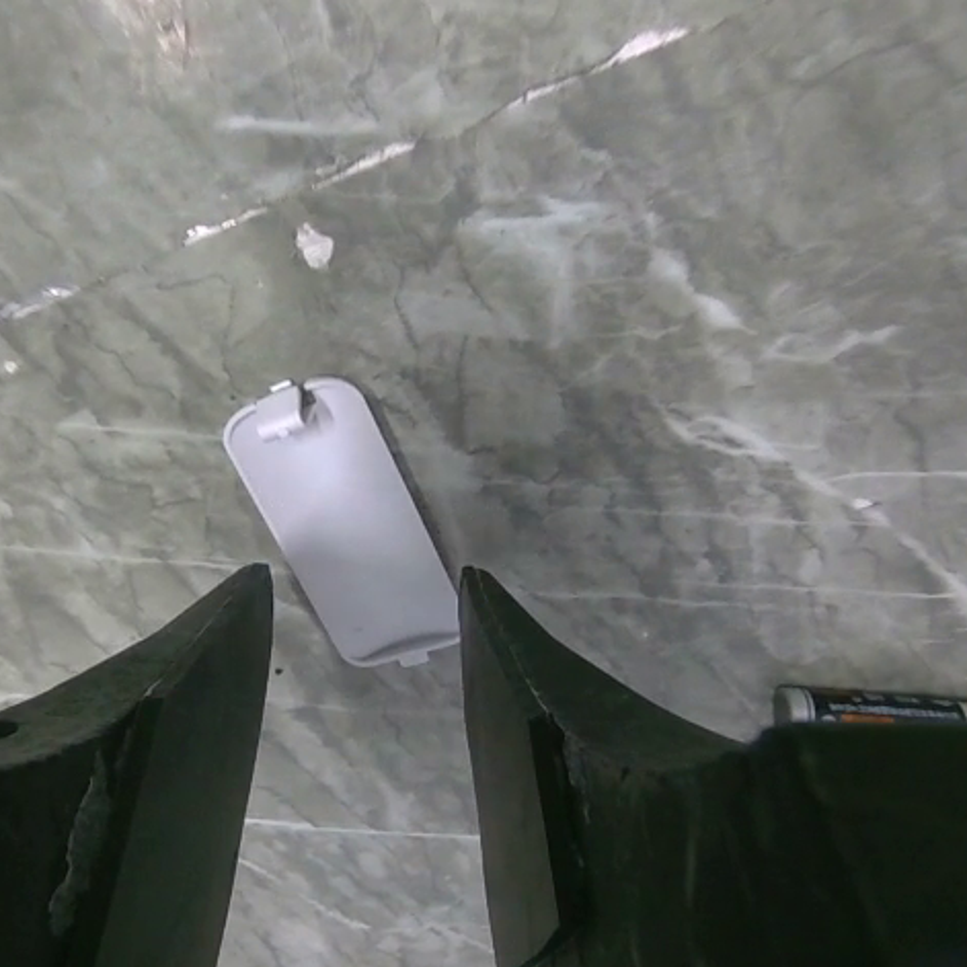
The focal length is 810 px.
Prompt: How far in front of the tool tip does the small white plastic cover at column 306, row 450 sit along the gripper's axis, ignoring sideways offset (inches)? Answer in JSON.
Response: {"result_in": 0.7}

